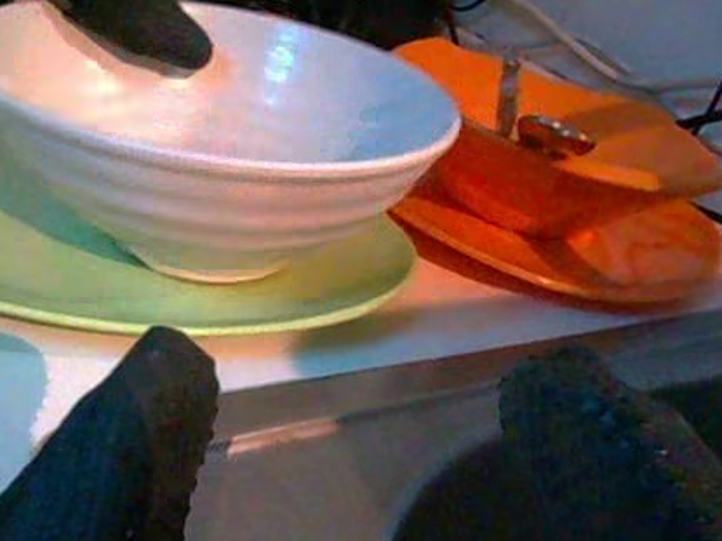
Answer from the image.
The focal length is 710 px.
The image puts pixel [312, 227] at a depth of 20.5 cm.
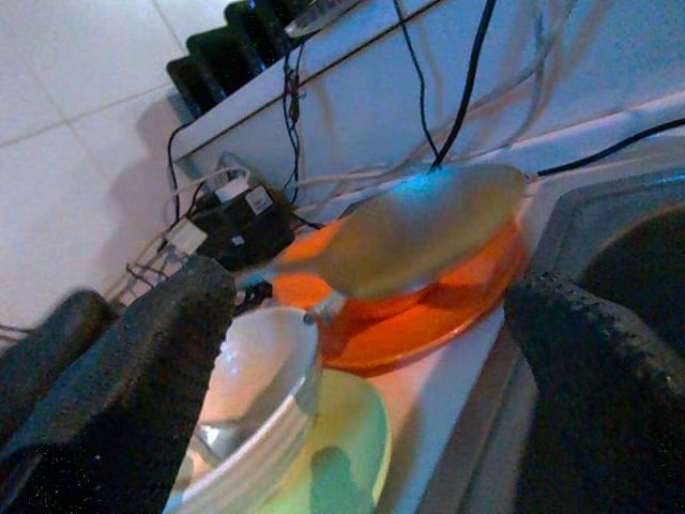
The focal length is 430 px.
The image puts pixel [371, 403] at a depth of 25.3 cm.
